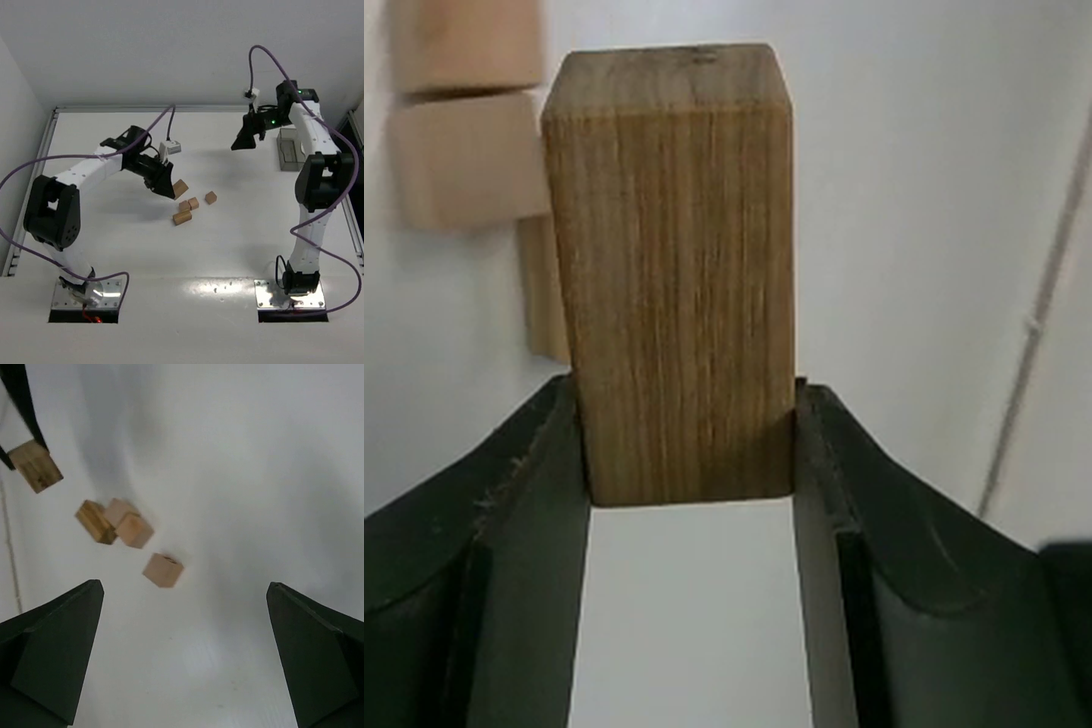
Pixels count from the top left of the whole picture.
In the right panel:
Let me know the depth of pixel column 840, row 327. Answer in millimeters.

329 millimeters

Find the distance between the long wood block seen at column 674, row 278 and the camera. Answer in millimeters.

121 millimeters

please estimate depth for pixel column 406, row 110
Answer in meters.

0.225 meters

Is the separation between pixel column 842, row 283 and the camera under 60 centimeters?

yep

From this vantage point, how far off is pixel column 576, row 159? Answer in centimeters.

11.2 centimeters

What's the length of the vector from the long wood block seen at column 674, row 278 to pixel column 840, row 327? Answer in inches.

8.4 inches

